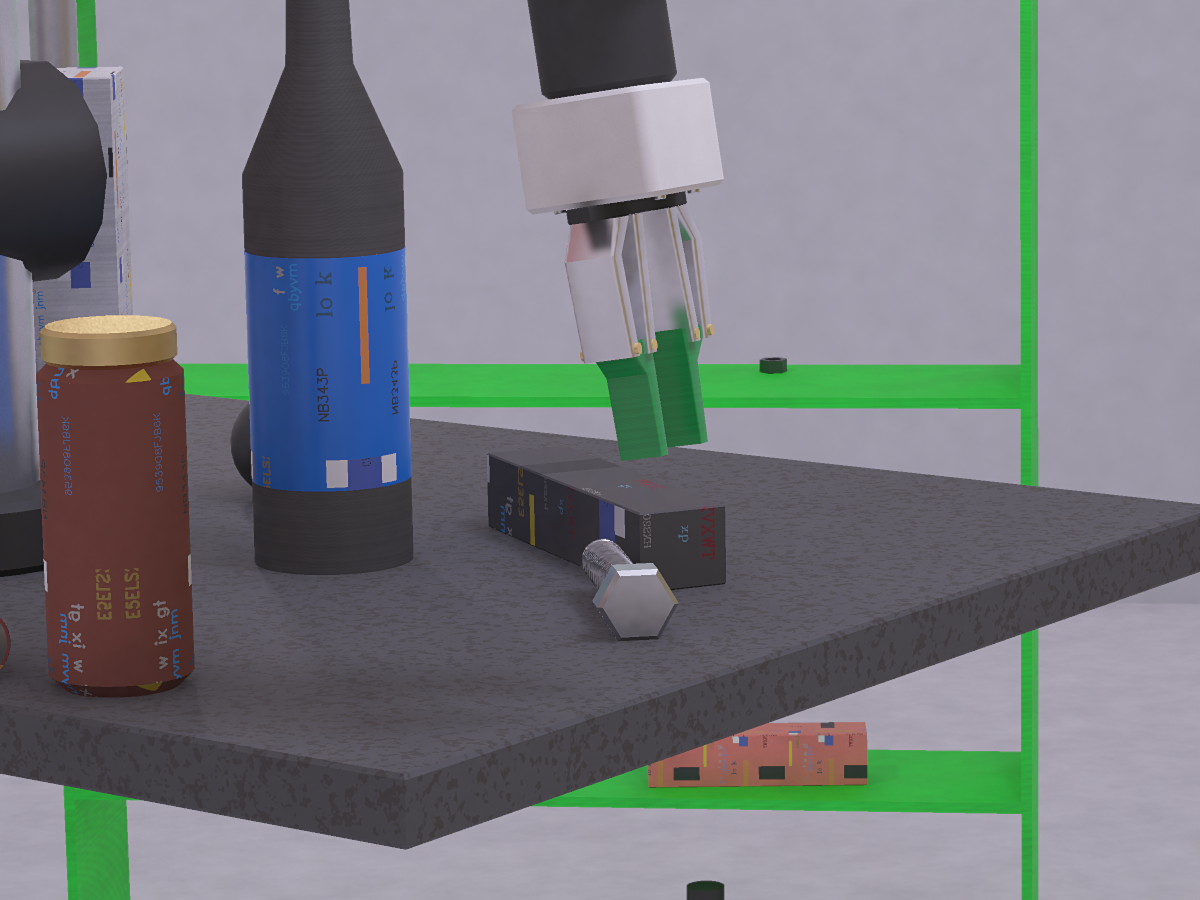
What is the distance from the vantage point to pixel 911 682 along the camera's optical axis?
16.664 feet

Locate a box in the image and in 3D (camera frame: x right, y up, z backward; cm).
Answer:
[608,507], at (0.4, -2.7, -196.4)

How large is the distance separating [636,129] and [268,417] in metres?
0.395

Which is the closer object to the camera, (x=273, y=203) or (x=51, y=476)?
(x=51, y=476)

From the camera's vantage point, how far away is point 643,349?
1.676 meters

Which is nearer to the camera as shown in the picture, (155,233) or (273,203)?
(273,203)

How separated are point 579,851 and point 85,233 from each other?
7.820ft

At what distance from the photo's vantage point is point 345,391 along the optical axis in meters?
1.981

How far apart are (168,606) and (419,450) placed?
23.02 inches

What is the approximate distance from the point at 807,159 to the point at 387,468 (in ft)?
11.479

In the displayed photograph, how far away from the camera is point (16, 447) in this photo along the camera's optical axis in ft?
6.667

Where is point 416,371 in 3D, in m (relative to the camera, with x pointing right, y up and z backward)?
(-0.146, 0.063, -3.381)

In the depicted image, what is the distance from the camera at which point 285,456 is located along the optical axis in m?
1.990

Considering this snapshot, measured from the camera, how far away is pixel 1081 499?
214.7 cm

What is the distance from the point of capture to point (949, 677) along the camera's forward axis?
5102mm

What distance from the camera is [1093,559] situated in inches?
79.59

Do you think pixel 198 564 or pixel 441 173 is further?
pixel 441 173

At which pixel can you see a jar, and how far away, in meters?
(115, 506), 1.734 meters

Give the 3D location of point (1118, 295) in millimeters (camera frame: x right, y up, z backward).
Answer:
(664, 198, -5434)
